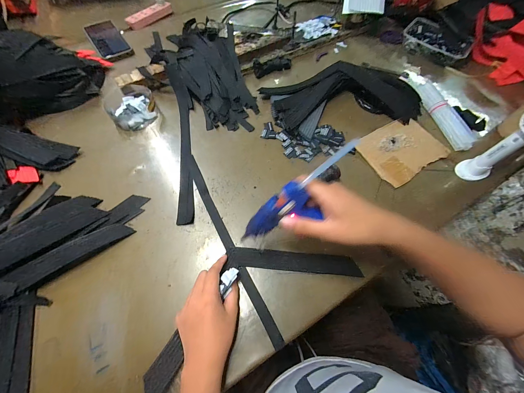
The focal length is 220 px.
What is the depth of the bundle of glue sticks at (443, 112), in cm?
50.1
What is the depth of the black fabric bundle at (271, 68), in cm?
57.3
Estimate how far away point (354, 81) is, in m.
0.49
